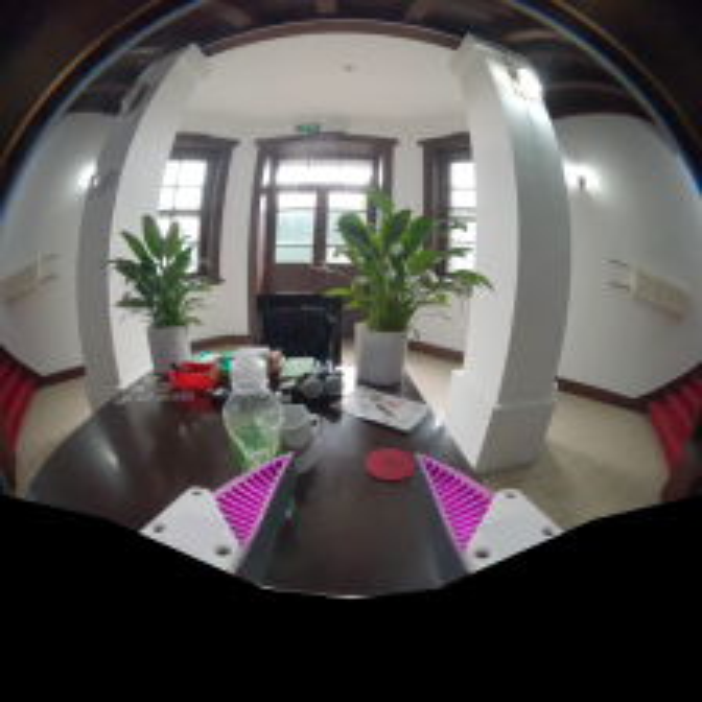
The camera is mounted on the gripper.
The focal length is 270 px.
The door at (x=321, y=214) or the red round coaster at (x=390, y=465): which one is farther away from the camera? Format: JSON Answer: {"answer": "door"}
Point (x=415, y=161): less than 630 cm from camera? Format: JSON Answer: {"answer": true}
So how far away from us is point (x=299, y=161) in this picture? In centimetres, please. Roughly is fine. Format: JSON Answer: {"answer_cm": 330}
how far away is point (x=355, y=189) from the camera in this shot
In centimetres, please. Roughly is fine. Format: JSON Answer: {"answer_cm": 344}
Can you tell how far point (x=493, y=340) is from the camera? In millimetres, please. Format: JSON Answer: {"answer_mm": 1266}
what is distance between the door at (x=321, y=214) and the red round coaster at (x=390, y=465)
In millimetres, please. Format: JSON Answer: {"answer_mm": 3810}
